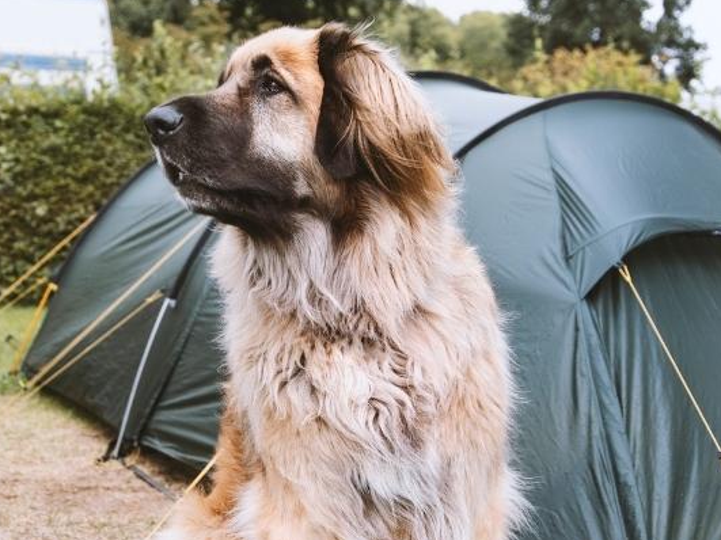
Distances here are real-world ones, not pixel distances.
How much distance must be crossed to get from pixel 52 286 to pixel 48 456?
177 cm

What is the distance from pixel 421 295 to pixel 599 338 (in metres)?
1.05

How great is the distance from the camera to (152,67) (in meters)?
10.7

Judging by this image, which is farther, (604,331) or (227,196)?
(604,331)

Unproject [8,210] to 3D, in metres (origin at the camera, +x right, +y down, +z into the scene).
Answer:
(-3.74, -0.63, 8.98)

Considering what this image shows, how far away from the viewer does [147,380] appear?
188 inches

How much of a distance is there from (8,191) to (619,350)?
295 inches

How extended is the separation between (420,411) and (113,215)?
4.30 meters

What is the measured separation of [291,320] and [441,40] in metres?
31.6

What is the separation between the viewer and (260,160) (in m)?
2.42

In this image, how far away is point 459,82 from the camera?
16.0ft

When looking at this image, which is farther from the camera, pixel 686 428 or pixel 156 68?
pixel 156 68

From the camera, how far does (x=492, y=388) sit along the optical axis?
2551 mm

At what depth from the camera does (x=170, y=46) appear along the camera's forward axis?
11583 mm

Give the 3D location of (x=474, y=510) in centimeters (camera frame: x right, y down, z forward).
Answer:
(33, 70, 250)

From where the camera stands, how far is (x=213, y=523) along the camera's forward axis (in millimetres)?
2681

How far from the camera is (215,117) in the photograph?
7.86 ft

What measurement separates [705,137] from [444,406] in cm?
249

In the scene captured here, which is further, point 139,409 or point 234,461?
point 139,409

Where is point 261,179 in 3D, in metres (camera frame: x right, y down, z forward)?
(-0.28, -0.25, 2.40)

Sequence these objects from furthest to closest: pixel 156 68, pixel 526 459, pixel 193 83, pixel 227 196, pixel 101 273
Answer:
pixel 156 68 → pixel 193 83 → pixel 101 273 → pixel 526 459 → pixel 227 196

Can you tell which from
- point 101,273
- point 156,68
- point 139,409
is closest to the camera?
point 139,409

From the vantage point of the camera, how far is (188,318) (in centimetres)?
454
